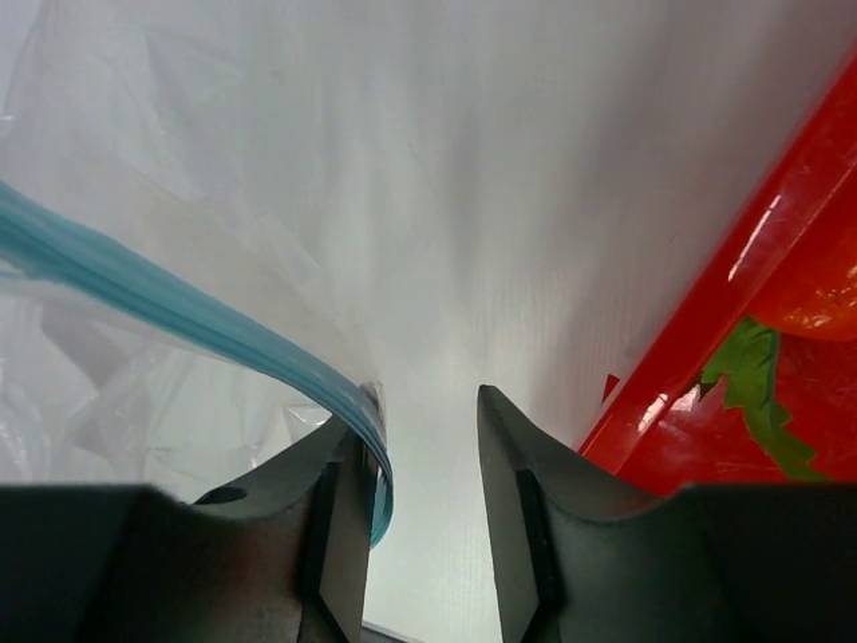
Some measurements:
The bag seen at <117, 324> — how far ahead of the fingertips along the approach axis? 14 cm
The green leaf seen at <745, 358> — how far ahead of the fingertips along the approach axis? 2 cm
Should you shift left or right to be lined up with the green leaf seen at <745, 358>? right
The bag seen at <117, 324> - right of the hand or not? no
